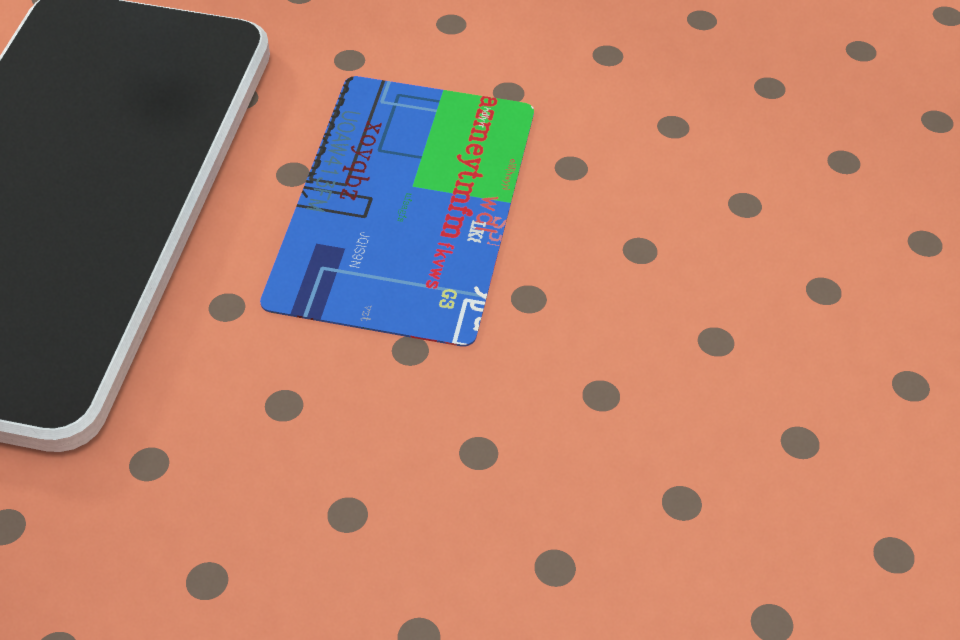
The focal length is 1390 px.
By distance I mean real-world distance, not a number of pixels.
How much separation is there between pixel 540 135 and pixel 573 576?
0.13 m

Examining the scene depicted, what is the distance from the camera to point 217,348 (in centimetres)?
33.2

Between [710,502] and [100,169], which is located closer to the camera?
[710,502]

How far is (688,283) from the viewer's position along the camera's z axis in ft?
1.14

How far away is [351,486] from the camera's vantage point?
0.31m

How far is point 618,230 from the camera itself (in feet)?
1.18

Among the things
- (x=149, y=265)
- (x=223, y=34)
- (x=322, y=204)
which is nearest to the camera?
(x=149, y=265)

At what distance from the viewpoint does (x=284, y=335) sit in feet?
1.10

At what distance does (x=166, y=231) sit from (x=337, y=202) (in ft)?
0.15

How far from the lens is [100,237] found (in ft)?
1.12

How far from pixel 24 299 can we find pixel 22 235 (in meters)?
0.02

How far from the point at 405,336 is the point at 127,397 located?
67mm

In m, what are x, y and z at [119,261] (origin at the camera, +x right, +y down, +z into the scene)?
(-0.087, -0.014, 0.338)

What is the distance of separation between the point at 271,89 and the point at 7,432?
12.8 cm

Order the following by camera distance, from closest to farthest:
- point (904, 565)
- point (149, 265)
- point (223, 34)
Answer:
point (904, 565)
point (149, 265)
point (223, 34)

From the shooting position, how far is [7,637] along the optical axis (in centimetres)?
28.6

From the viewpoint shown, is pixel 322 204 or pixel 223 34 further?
pixel 223 34

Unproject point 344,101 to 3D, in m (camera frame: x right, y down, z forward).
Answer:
(-0.037, -0.060, 0.385)

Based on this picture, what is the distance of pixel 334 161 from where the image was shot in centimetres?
37.0

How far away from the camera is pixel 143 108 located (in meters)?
0.37

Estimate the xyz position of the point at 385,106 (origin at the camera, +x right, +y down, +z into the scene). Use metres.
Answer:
(-0.026, -0.059, 0.384)

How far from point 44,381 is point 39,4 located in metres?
0.13
